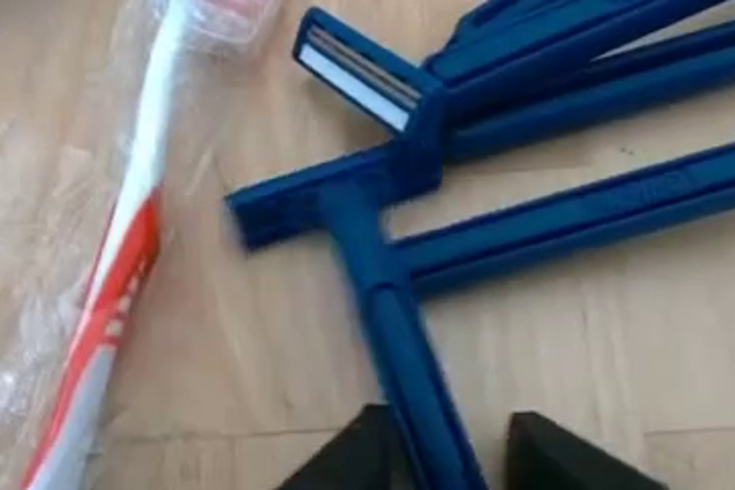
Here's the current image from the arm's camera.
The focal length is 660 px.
vertical distance from gripper axis to the red-and-white toothbrush located at (114,299) (tool frame) in millimeters? No need to be exact. Answer: 21 mm up
Distance of the red-and-white toothbrush located at (114,299) from the lens in millimeters? No need to be exact. Answer: 107 mm
How much do the fingers need to go left or right to get in line with the red-and-white toothbrush located at (114,299) in millimeters? No need to be exact. Answer: 54 mm left
